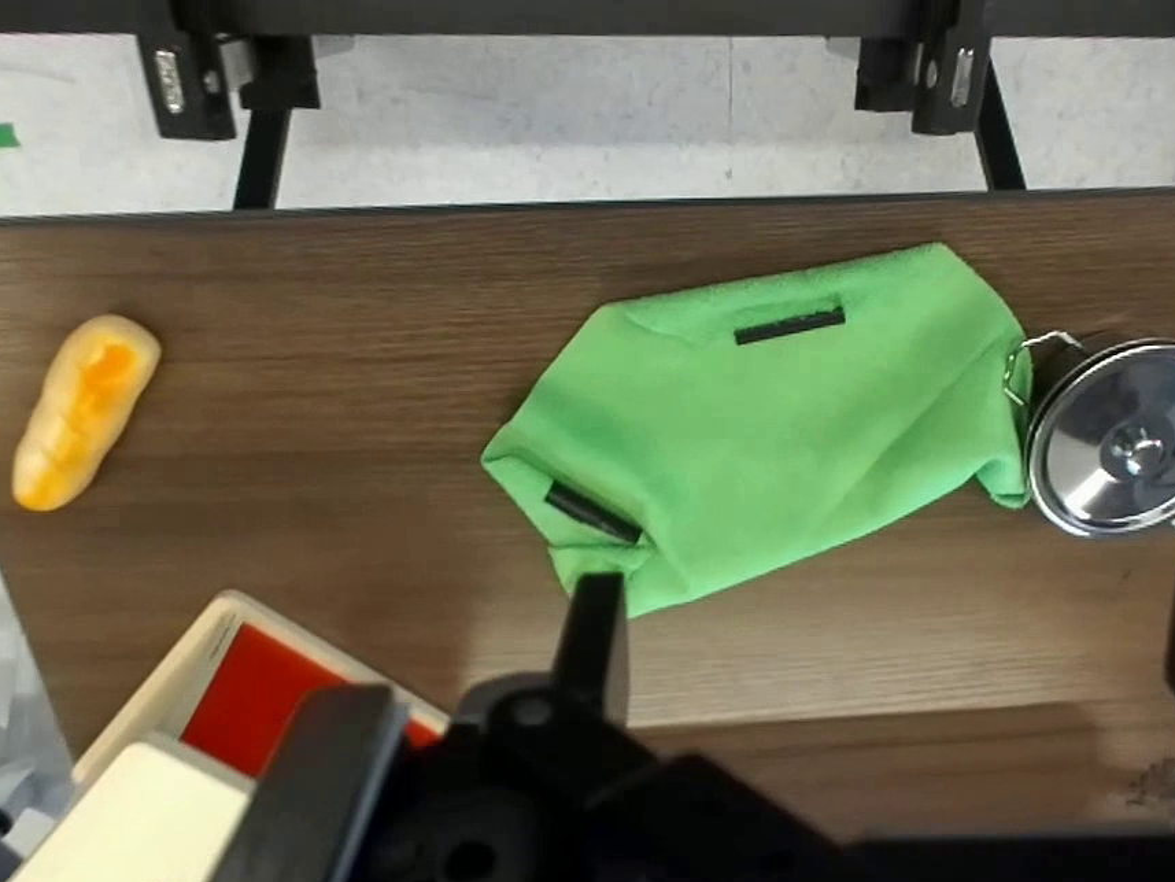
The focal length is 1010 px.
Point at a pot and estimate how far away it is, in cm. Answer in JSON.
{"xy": [1131, 439], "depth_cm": 44.0}
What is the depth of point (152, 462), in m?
0.46
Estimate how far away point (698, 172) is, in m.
1.09
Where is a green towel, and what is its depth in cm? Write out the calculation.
Location: (760, 427)
Opposite edges: (507, 494), (1028, 344)
Size in pixels = sqrt((1028 - 507)**2 + (494 - 344)**2) = 542 px
Actual size ~ 24.7 cm
Depth = focal length * actual size / size in pixels = 1010 * 24.7 / 542 = 46.0 cm
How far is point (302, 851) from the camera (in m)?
0.09
